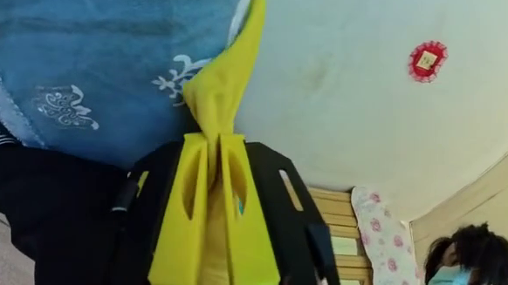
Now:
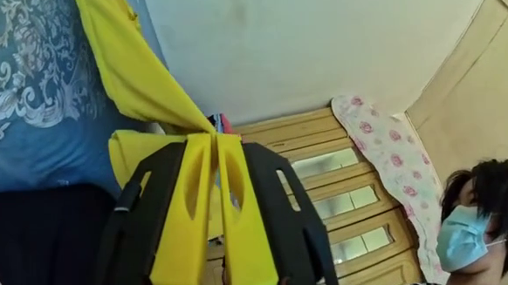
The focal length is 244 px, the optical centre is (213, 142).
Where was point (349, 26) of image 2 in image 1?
[401, 128]
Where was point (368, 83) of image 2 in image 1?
[392, 184]
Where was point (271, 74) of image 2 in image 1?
[314, 143]
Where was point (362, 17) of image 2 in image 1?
[415, 124]
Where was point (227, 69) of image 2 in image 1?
[279, 122]
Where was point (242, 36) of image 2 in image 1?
[309, 99]
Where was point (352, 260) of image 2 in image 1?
out of view
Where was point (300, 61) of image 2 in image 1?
[345, 142]
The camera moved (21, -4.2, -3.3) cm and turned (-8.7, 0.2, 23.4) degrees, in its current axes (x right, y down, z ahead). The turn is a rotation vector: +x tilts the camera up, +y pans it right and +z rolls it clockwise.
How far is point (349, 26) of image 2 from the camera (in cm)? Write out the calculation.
In image 1: (401, 128)
Lens distortion: too large to triangulate
Depth by eye ≈ 137.3 cm
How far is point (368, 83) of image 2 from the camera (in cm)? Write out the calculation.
In image 1: (392, 184)
Lens distortion: too large to triangulate
Depth by eye ≈ 194.8 cm
